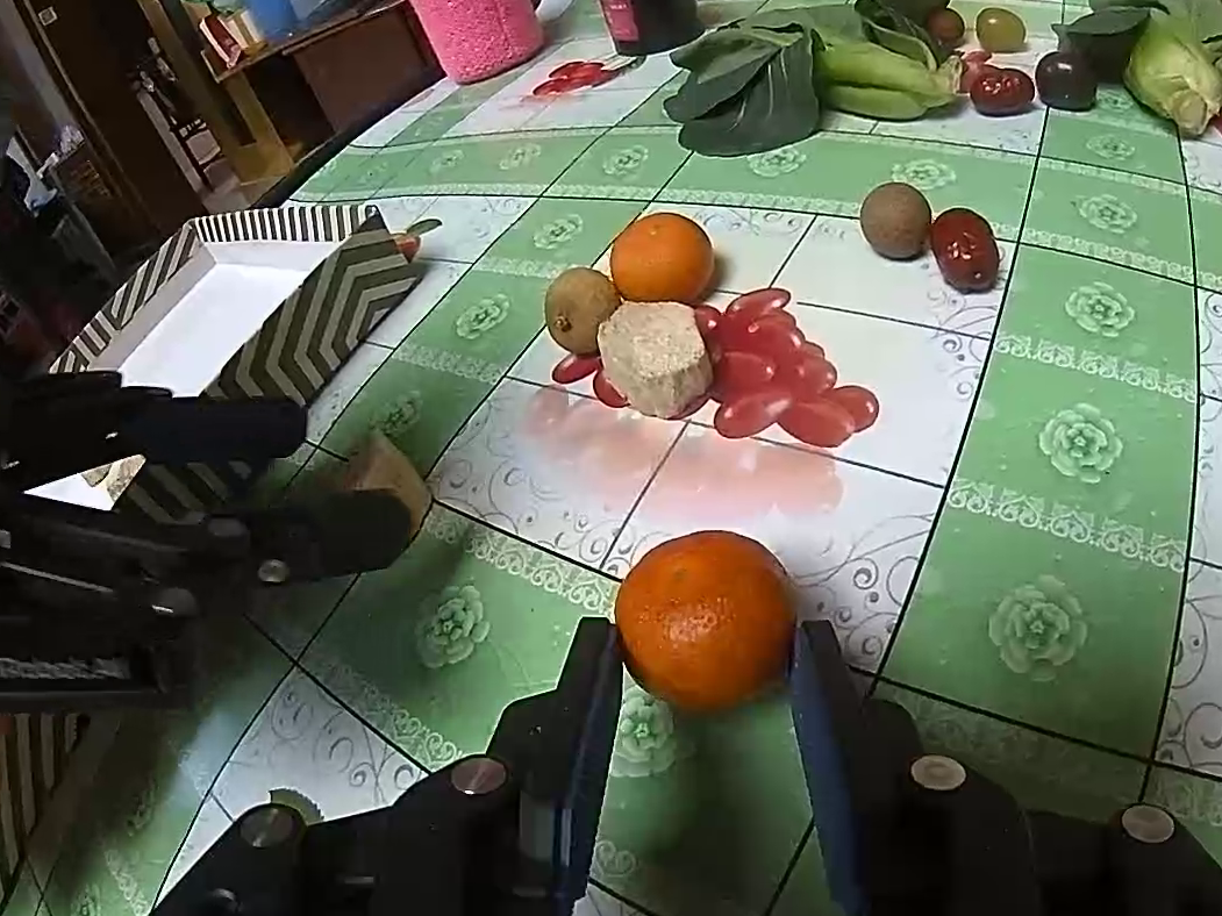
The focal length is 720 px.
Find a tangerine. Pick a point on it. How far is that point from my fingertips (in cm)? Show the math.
Where the fingertips would meet: at (705, 653), depth ~ 12.9 cm
Tangerine: at (707, 618), depth ~ 11.1 cm
Ahead = object depth - fingertip depth = 11.1 - 12.9 = -1.8 cm
Right of the fingertips ~ 0.0 cm
Down from the fingertips ~ -1.1 cm
Straight-line distance = sqrt(ahead**2 + right**2 + down**2) = sqrt((-1.8)**2 + 0.0**2 + (-1.1)**2) = 2.1 cm
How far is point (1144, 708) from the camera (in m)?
0.113
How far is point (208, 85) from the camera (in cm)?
161.2
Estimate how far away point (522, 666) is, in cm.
15.2
